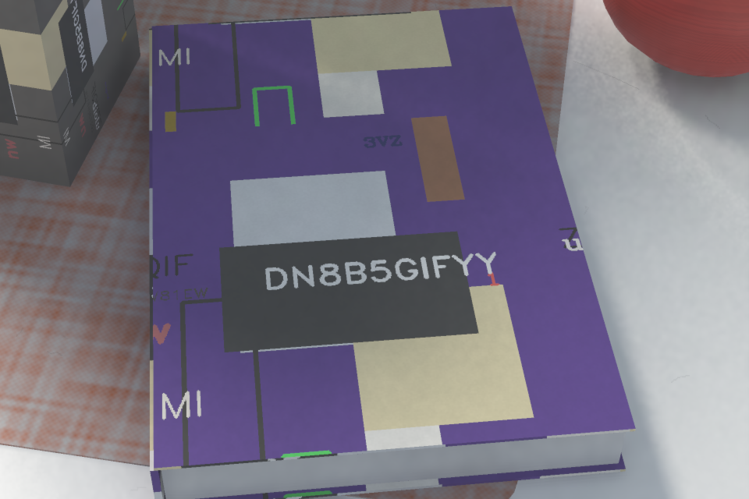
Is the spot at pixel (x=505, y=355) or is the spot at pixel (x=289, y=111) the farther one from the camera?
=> spot at pixel (x=289, y=111)
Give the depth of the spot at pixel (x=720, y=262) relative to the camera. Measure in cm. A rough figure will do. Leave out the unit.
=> 43
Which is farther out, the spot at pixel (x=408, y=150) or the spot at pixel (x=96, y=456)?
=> spot at pixel (x=408, y=150)
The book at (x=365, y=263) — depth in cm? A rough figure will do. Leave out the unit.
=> 40
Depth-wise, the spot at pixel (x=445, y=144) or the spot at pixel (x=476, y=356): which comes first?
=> spot at pixel (x=476, y=356)
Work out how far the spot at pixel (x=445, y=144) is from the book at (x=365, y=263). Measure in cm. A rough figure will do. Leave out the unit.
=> 6
